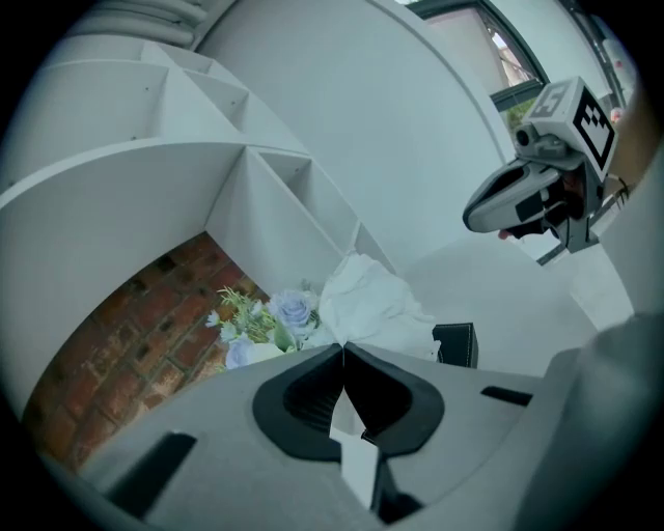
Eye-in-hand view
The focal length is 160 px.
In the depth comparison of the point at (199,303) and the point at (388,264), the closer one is the point at (199,303).
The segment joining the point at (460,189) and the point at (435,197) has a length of 8.7 centimeters.
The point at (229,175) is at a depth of 21.6 centimeters.
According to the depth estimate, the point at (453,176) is 36.7 centimeters from the camera.
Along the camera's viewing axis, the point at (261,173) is 20.8 centimeters out.
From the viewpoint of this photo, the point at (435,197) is 41.2 centimeters away.
